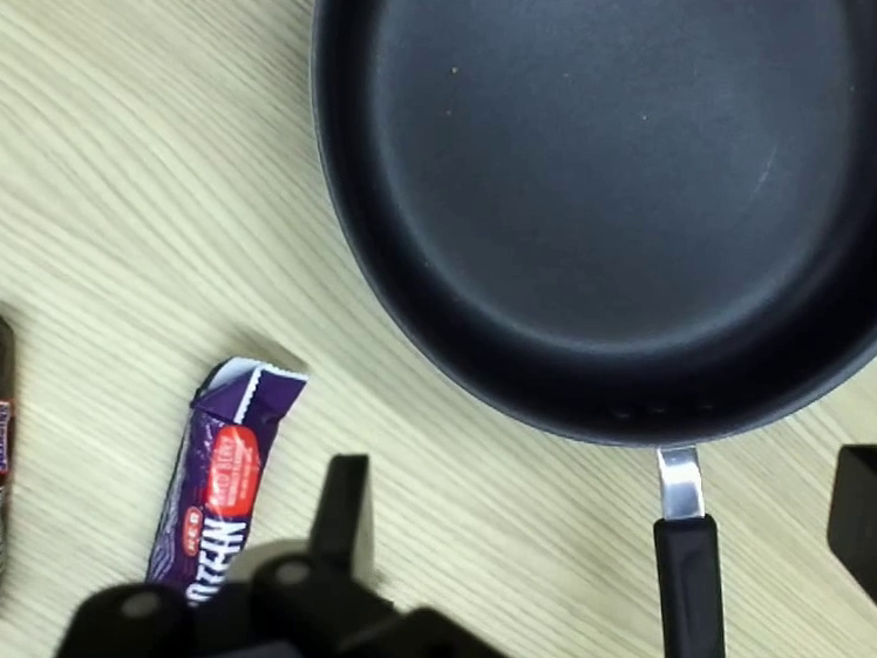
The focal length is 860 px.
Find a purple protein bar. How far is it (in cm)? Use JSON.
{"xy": [249, 392], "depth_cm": 34.5}
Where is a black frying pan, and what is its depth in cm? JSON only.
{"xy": [660, 163], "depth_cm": 38.1}
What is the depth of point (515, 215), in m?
0.372
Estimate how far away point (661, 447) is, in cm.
34.4
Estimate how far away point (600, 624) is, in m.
0.434
